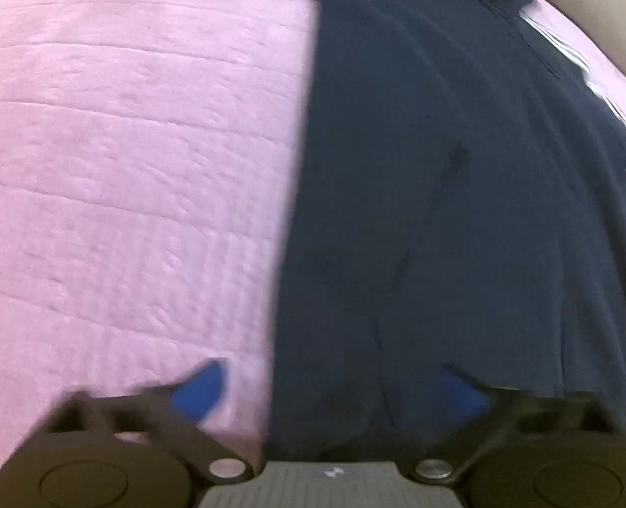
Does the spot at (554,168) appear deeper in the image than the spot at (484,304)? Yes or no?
yes
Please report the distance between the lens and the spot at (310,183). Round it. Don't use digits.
twenty-two centimetres
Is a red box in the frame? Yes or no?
no
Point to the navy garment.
(451,190)
